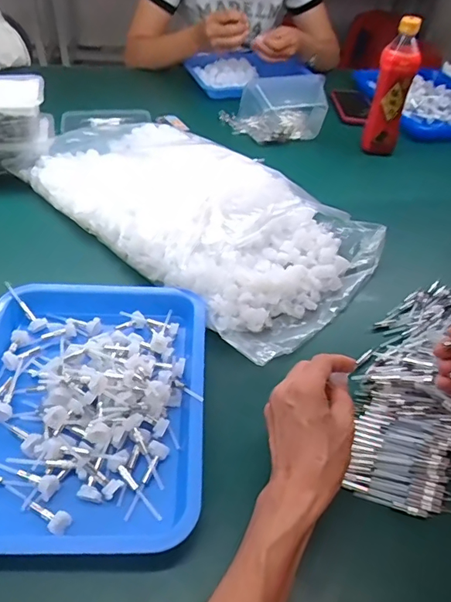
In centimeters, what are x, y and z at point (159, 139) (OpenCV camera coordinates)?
(-11.8, -28.9, 84.3)

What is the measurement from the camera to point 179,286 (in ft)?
1.817

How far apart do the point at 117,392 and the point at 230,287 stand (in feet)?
0.611

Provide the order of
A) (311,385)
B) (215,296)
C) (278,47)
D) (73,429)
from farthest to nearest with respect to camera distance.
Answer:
(278,47)
(215,296)
(73,429)
(311,385)

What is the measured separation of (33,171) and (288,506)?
2.038 feet

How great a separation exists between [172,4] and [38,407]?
123.5 centimetres

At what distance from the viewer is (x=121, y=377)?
438 mm

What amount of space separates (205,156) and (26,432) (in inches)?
20.13

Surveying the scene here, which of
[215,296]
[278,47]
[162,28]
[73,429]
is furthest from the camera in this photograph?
[162,28]

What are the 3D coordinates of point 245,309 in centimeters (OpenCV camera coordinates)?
(2.3, 1.0, 52.7)

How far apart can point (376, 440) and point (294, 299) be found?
0.192 metres

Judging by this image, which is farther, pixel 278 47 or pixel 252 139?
pixel 278 47

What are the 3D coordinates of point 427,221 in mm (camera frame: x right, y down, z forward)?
(397, -156, 921)

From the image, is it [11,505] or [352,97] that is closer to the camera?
[11,505]

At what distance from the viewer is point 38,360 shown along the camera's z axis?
0.483m

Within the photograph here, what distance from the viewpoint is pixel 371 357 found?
506 mm

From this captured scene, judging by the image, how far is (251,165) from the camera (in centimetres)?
70.8

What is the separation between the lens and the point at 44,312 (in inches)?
21.08

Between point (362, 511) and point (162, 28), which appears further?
point (162, 28)

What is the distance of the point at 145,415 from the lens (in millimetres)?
424

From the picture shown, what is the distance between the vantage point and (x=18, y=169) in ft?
2.425

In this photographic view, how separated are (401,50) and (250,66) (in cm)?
46.2

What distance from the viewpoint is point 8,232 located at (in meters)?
0.733
